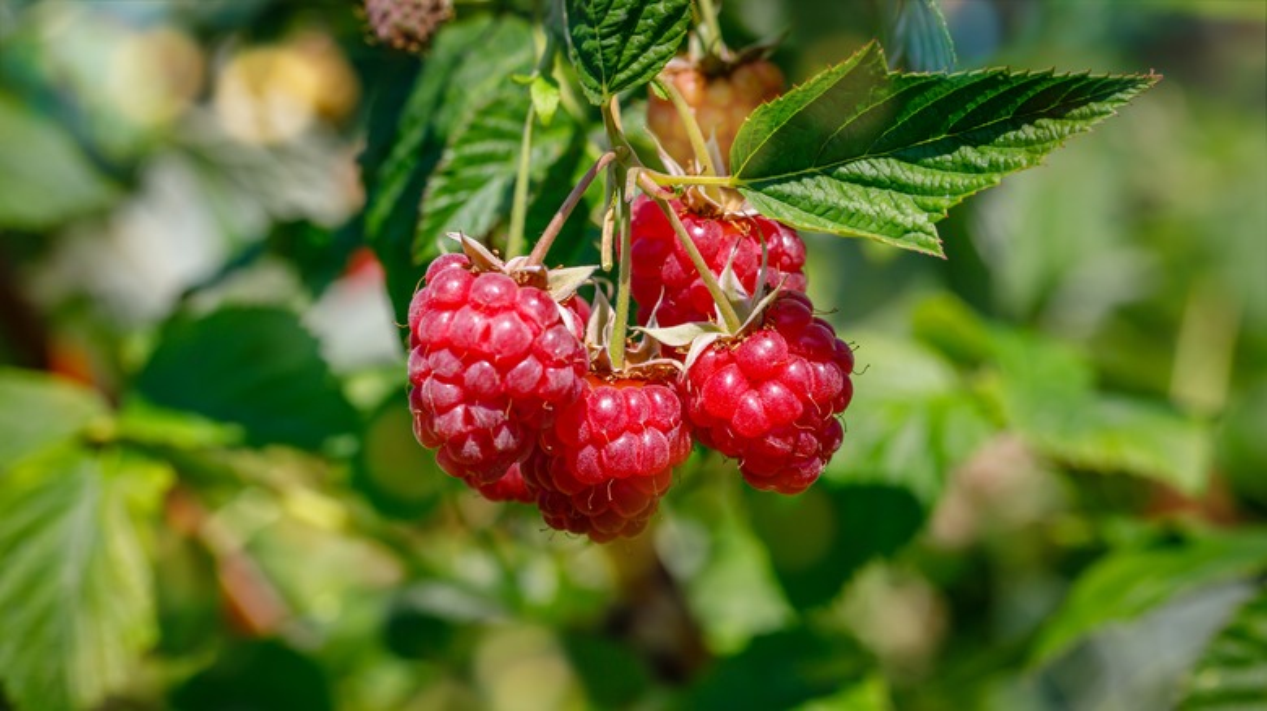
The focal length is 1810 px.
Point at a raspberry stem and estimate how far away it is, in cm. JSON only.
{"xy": [694, 257], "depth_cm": 19.4}
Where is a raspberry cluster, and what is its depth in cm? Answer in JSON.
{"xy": [650, 401], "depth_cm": 19.7}
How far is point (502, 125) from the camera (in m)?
0.219
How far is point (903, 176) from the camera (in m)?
0.197
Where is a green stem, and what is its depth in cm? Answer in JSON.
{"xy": [622, 231], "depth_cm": 19.5}
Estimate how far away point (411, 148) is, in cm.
23.9
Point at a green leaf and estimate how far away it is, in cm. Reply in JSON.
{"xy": [907, 143], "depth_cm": 19.7}
